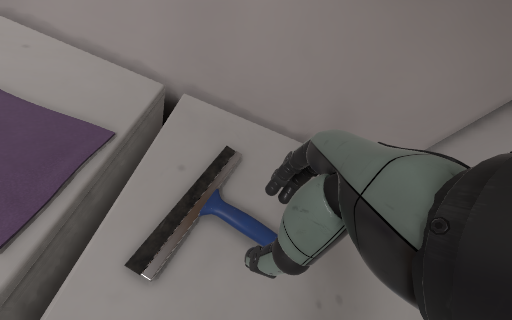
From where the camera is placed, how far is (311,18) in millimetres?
344

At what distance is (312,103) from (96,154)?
44.1 cm

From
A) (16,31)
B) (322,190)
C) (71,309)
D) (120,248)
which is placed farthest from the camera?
(16,31)

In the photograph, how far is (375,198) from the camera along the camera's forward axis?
2.38 inches

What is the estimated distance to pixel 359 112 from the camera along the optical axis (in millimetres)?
479

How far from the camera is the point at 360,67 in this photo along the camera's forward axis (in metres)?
0.398

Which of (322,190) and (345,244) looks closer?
(322,190)

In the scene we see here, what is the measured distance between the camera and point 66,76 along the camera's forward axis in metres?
0.345

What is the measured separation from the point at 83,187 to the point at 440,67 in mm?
653

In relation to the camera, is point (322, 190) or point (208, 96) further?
point (208, 96)

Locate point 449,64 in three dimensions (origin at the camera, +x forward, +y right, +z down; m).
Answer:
(0.378, 0.380, -0.187)

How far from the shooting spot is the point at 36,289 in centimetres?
23.8

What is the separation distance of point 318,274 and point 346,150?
0.321m

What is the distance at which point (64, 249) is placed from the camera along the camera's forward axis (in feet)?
0.879

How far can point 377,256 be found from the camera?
2.30 inches

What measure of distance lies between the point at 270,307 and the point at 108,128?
1.239 ft

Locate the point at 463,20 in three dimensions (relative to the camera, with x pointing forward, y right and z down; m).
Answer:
(0.325, 0.351, -0.236)

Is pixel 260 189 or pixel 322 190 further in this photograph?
pixel 260 189

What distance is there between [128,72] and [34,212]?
313mm

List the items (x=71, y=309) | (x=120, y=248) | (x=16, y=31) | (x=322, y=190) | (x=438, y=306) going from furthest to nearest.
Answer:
1. (x=16, y=31)
2. (x=120, y=248)
3. (x=71, y=309)
4. (x=322, y=190)
5. (x=438, y=306)

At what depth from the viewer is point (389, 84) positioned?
1.375 ft

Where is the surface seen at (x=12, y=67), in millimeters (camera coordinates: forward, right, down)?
(314, -397, -151)

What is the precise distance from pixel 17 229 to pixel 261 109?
45.0 centimetres
